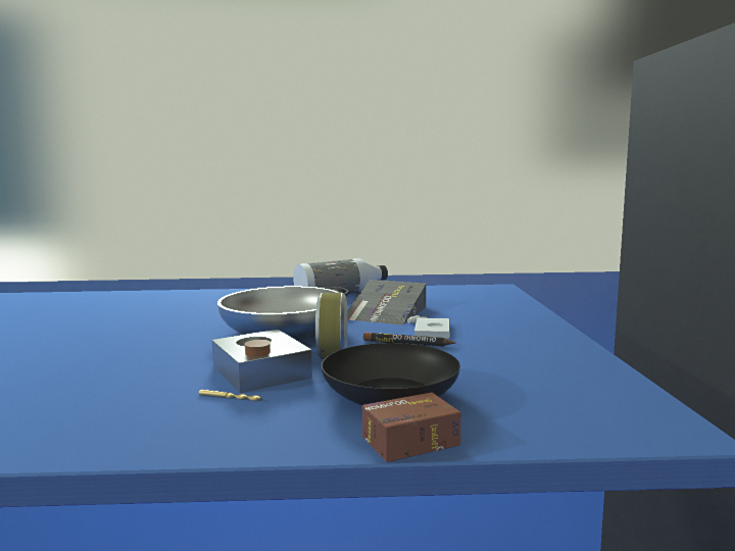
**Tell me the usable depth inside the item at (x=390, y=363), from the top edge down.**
3.3 centimeters

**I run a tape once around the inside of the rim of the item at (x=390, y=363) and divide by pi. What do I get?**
14.4 centimeters

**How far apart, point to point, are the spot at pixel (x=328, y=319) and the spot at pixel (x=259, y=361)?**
10.3 centimeters

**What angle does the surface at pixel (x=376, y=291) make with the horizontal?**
19°

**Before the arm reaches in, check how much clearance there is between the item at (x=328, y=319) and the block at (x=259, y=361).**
2.0 centimeters

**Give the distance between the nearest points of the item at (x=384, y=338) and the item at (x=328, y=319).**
4.3 centimeters

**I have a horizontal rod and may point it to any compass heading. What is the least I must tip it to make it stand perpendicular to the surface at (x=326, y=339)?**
8°

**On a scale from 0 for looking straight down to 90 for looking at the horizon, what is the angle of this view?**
80°

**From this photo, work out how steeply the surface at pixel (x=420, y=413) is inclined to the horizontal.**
0°

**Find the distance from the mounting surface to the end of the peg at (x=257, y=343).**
1.1 centimeters

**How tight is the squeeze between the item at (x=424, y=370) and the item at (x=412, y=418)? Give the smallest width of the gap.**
0.5 centimeters

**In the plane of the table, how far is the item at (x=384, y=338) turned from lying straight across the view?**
16°

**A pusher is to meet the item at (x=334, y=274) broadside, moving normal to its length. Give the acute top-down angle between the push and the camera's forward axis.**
30°

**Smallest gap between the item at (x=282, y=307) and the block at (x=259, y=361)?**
1.4 centimeters

